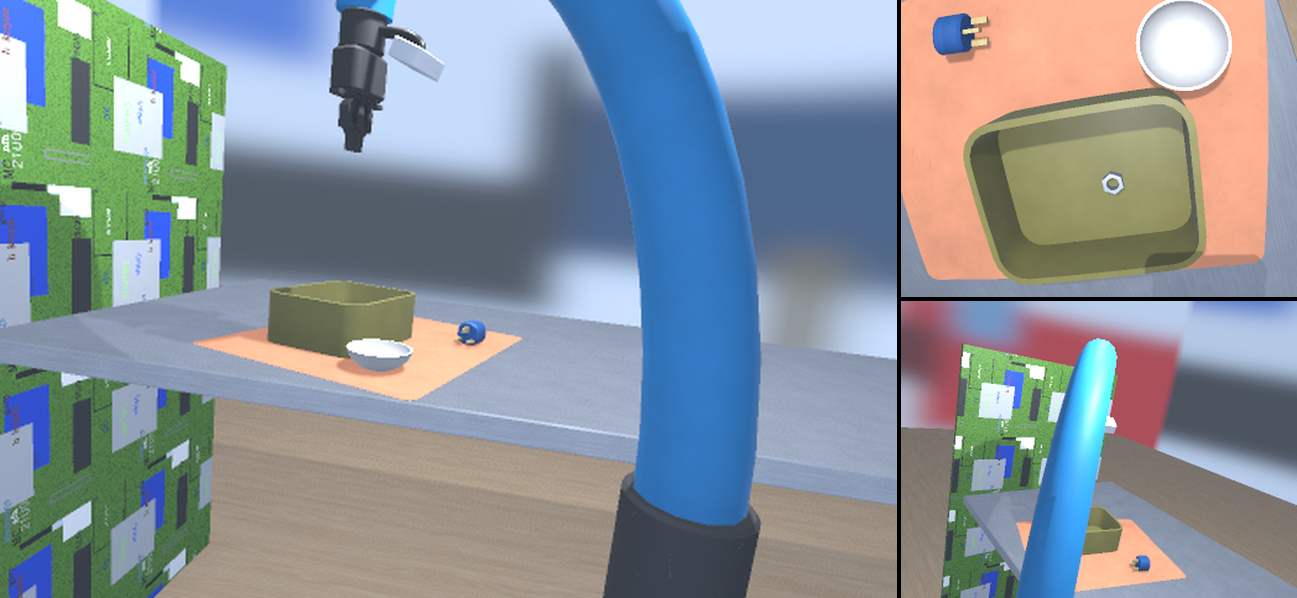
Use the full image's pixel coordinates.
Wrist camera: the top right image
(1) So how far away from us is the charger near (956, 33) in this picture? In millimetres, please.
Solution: about 336 millimetres
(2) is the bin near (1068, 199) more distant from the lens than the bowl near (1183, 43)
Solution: yes
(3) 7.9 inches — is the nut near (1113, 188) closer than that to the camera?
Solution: no
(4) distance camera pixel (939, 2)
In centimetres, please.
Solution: about 36.8 centimetres
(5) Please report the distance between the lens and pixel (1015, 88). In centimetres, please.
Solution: about 38.1 centimetres
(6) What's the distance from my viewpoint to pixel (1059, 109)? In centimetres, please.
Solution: about 31.0 centimetres
